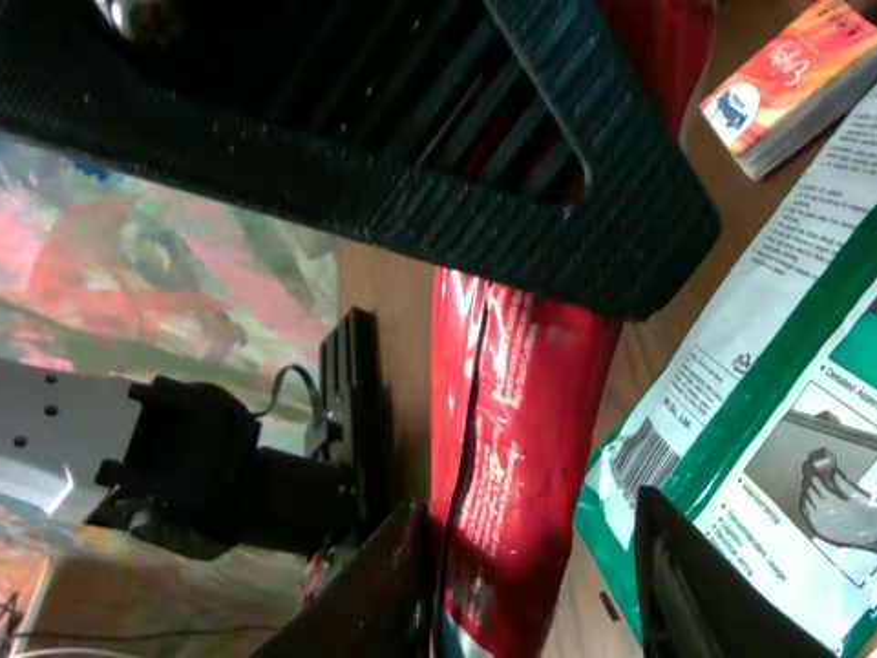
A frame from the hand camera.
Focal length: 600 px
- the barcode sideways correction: Right 0.050 m
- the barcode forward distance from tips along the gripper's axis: 0.124 m
